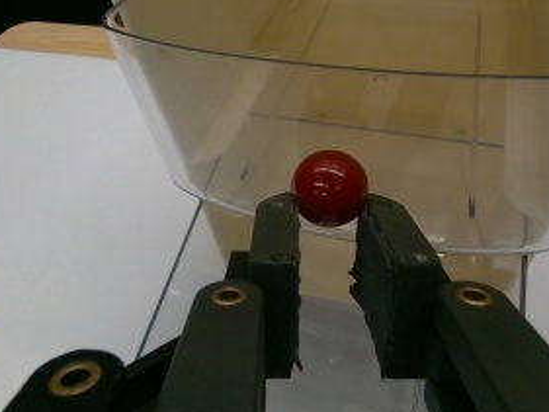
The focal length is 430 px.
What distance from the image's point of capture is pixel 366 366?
20.3 cm

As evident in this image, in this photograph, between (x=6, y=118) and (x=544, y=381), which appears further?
(x=6, y=118)

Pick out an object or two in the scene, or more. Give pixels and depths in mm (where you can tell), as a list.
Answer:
- clear plastic door [387,116]
- small red ball handle [331,186]: 102 mm

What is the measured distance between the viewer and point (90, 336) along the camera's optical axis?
235mm

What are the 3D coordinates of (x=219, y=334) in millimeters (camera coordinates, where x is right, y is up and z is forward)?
(-8, -18, 61)

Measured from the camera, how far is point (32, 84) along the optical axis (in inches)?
16.01

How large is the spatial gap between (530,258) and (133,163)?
26.7 cm

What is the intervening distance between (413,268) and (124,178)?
0.893 ft

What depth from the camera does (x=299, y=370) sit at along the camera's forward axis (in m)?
0.206

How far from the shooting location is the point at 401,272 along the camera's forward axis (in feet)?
0.242

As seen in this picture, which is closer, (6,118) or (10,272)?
(10,272)

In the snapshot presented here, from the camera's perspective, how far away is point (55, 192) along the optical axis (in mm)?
310

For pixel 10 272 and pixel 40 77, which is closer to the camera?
pixel 10 272

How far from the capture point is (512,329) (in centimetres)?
6.1

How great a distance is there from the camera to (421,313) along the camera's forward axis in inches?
2.97

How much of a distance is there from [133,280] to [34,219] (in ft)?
0.322

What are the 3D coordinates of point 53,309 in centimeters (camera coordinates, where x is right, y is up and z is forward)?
(-12.6, -5.9, 24.9)
